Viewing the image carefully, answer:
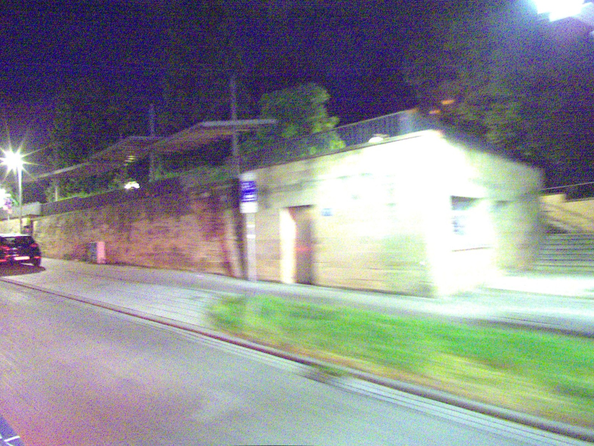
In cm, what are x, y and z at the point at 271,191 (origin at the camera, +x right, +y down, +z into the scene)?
(-77, -90, 1095)

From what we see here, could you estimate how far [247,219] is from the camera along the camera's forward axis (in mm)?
11443

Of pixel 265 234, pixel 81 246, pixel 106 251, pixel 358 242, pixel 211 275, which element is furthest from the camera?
pixel 81 246

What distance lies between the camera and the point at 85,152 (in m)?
40.3

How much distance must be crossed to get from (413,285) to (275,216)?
14.2 ft

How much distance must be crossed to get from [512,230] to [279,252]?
7.20 m

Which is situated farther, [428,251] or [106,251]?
[106,251]

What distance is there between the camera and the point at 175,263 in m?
13.7

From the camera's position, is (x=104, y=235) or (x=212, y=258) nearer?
(x=212, y=258)

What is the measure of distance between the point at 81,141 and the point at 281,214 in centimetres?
3843

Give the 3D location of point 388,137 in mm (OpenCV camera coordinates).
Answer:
(2150, -1949, 8841)

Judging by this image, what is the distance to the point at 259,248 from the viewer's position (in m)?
11.1

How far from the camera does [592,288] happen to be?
843 centimetres

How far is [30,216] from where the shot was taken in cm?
2301

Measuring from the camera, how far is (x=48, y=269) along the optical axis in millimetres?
15018

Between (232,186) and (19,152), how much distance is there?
46.6 meters

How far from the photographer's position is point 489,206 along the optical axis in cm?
1054

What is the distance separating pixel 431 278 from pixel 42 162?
52380 mm

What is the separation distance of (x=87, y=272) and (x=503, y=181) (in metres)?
14.6

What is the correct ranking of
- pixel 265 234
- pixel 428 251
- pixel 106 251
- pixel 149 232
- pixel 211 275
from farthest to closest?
pixel 106 251
pixel 149 232
pixel 211 275
pixel 265 234
pixel 428 251

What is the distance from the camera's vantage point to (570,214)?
57.4 ft

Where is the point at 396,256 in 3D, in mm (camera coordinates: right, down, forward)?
(2272, 750, 8660)

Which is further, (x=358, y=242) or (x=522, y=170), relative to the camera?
(x=522, y=170)
